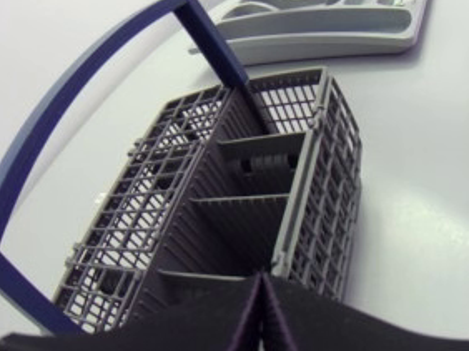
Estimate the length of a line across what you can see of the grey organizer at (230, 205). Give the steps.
True size ≈ 17.7 cm
Opposite edges: (97, 214), (359, 179)
Size in pixels = √((359 − 97)² + (214 − 179)²) = 264 px
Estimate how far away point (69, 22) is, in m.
0.698
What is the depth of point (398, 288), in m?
0.249
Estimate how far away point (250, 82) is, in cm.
28.5
